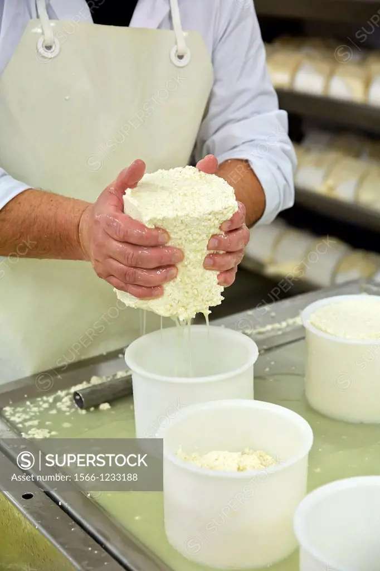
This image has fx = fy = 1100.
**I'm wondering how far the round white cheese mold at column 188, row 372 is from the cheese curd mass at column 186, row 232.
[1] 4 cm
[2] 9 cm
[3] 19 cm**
[3]

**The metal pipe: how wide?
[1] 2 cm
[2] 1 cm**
[1]

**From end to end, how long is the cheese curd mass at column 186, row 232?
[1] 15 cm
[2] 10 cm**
[1]

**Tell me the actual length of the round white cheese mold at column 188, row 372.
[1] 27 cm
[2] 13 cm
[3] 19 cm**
[2]

